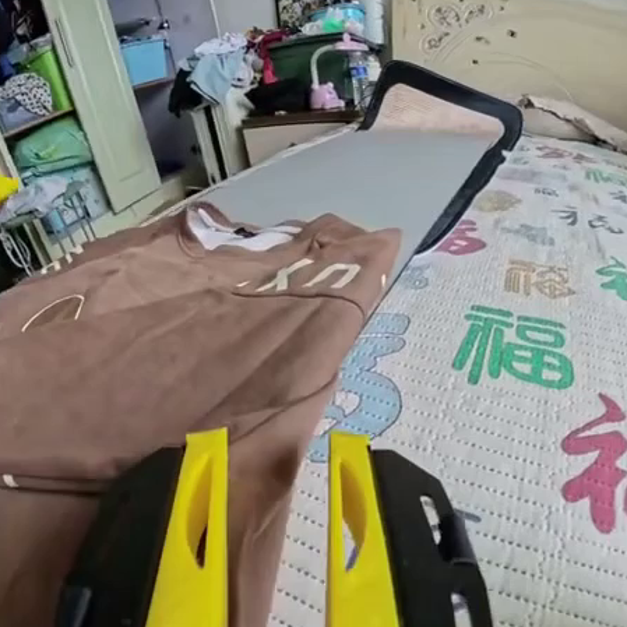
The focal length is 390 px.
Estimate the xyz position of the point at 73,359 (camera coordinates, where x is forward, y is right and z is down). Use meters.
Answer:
(0.328, -0.225, 0.032)

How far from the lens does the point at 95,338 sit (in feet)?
1.154

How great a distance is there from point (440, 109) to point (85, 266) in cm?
133.1

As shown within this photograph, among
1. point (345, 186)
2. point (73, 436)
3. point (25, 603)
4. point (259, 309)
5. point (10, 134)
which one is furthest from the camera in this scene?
point (10, 134)

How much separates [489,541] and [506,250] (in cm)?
38.8

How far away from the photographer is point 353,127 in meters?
1.508

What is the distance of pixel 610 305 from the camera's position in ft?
1.179

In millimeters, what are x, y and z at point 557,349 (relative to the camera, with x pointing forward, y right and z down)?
(310, 211, 18)

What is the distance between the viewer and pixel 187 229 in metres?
0.553

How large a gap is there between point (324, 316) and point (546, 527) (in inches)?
8.49

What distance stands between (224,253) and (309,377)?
28.0 cm

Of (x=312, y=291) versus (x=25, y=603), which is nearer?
(x=25, y=603)

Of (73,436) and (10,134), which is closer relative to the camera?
(73,436)

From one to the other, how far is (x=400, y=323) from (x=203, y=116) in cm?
217.2

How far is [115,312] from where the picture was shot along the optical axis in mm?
394

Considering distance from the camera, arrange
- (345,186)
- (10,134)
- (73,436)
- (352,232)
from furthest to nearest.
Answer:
1. (10,134)
2. (345,186)
3. (352,232)
4. (73,436)

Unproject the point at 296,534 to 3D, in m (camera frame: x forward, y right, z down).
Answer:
(0.200, -0.008, 0.125)

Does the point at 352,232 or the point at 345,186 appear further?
the point at 345,186

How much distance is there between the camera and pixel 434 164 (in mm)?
886

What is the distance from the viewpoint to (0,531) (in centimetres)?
18.2

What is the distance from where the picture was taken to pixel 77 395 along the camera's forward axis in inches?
11.11

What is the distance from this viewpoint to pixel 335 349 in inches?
11.14

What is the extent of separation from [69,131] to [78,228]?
622 millimetres
